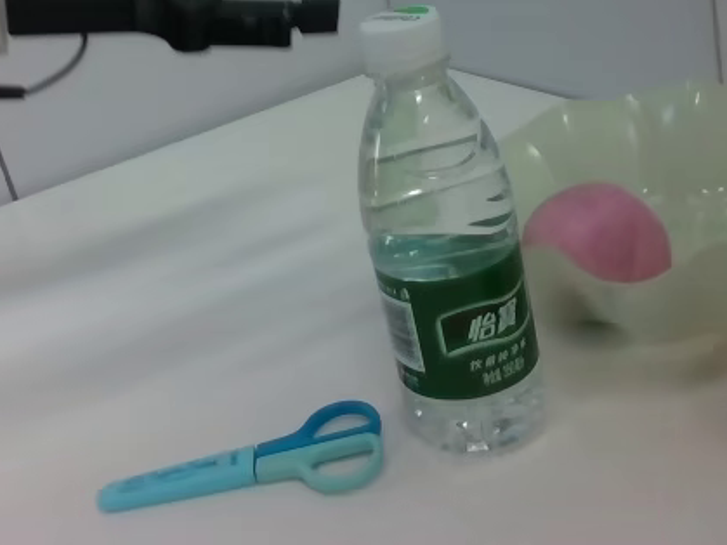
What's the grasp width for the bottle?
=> Somewhere near 2.3 inches.
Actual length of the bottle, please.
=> 7.0 inches.
